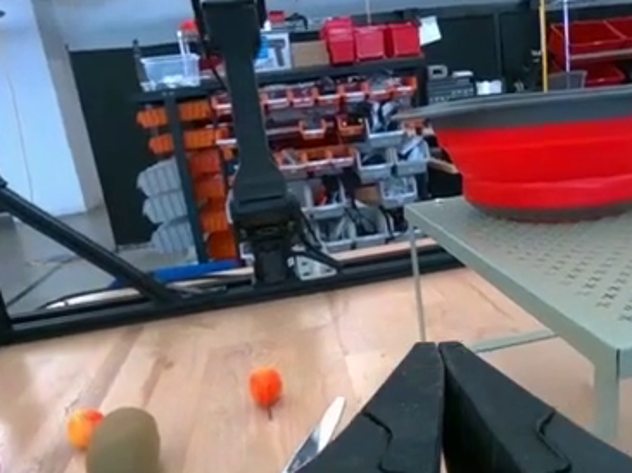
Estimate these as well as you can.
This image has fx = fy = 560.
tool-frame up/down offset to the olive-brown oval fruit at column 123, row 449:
Down: 0.195 m
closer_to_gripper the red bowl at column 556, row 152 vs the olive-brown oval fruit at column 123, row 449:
The red bowl
